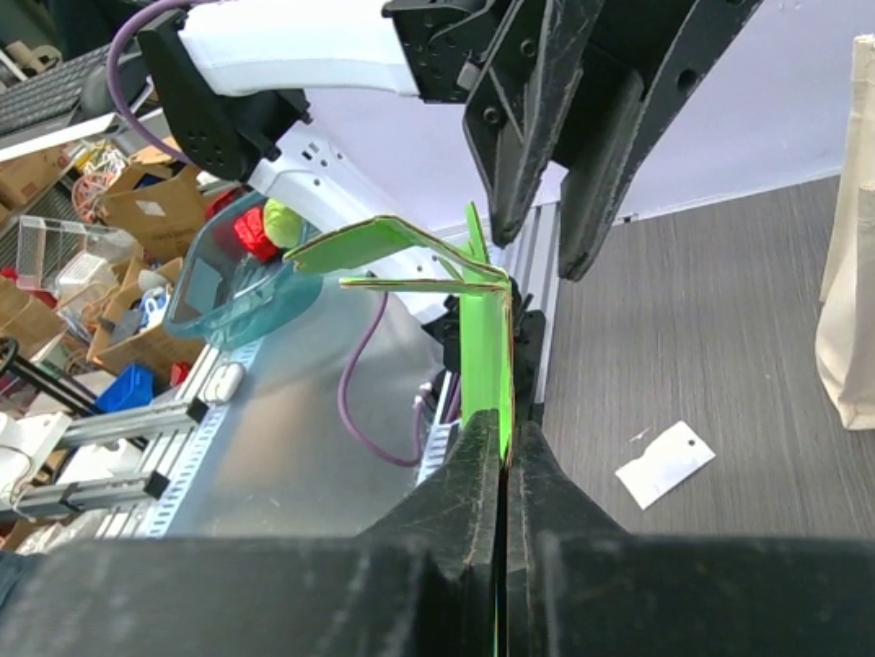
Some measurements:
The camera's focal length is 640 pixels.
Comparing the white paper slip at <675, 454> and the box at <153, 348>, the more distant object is the box.
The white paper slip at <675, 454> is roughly 0.04 m across.
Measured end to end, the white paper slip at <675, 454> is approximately 0.08 m.
